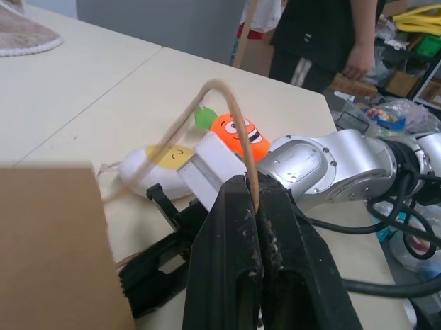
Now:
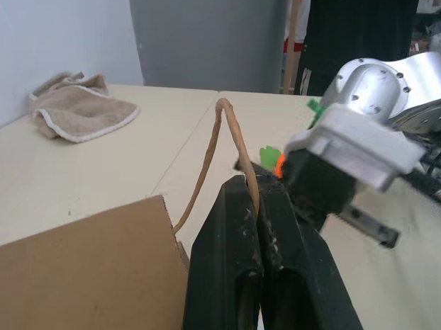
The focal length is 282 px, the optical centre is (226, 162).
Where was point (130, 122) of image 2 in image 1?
[47, 51]
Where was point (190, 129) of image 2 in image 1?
[120, 76]
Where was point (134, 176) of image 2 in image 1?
[36, 110]
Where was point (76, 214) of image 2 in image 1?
out of view
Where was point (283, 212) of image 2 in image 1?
on the gripper
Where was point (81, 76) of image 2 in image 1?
out of view
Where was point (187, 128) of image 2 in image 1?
[117, 74]
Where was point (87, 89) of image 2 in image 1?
out of view
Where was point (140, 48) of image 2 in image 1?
out of view
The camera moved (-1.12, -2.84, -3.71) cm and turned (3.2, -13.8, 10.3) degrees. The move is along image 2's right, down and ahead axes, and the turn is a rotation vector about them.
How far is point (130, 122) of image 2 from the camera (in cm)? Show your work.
Match in image 1: (47, 51)
Lens distortion: small
With the camera's turn undone = (47, 51) rotated by (-3.2, 13.8, -10.3) degrees = (120, 104)
Disparity in y = 104 − 122 = -18 px
Pixels from centre = 104 − 162 = -58 px
Depth = (focal length × move down − pixels from centre × move ahead) ÷ disparity = (282 × (-2.84) − (-58) × (-3.71)) ÷ (-18) = (-800.88 − 215.18) ÷ (-18) = -1016.06 ÷ (-18) = 56.4 cm
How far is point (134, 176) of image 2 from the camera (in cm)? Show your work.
Match in image 1: (36, 110)
Lens distortion: small
With the camera's turn undone = (36, 110) rotated by (-3.2, 13.8, -10.3) degrees = (119, 156)
Disparity in y = 156 − 176 = -20 px
Pixels from centre = 156 − 162 = -6 px
Depth = (focal length × move down − pixels from centre × move ahead) ÷ disparity = (282 × (-2.84) − (-6) × (-3.71)) ÷ (-20) = (-800.88 − 22.26) ÷ (-20) = -823.14 ÷ (-20) = 41.2 cm
